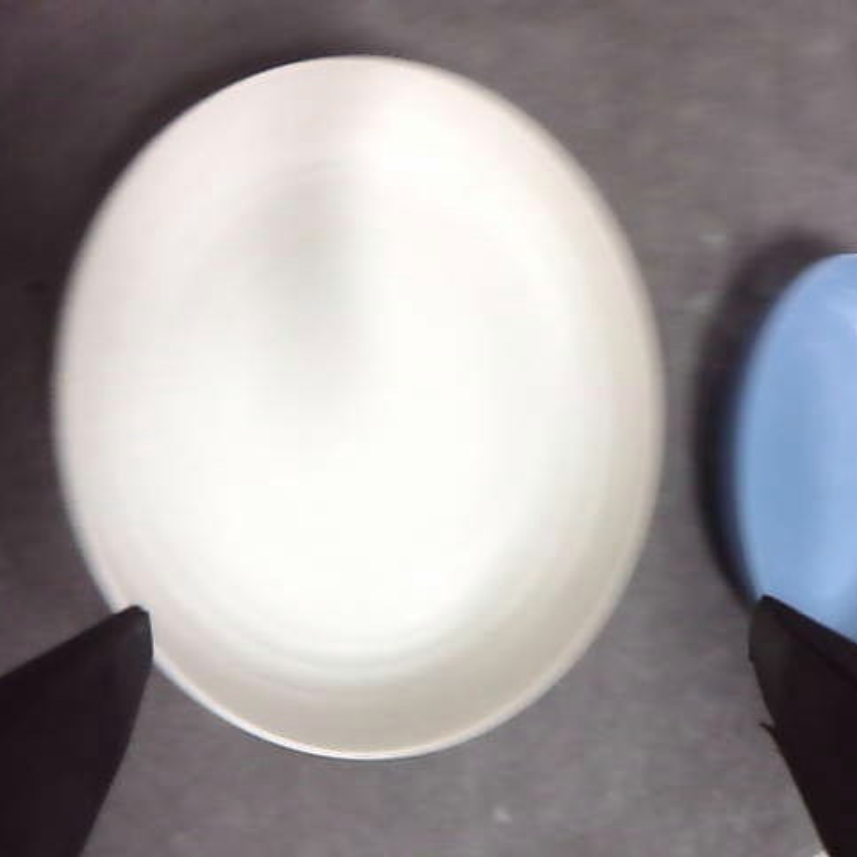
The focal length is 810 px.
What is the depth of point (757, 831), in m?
0.385
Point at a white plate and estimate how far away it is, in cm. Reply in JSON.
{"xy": [363, 402], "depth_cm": 25.6}
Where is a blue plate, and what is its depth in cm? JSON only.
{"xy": [847, 447], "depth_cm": 41.4}
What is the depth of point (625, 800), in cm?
33.1
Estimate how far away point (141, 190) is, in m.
0.193
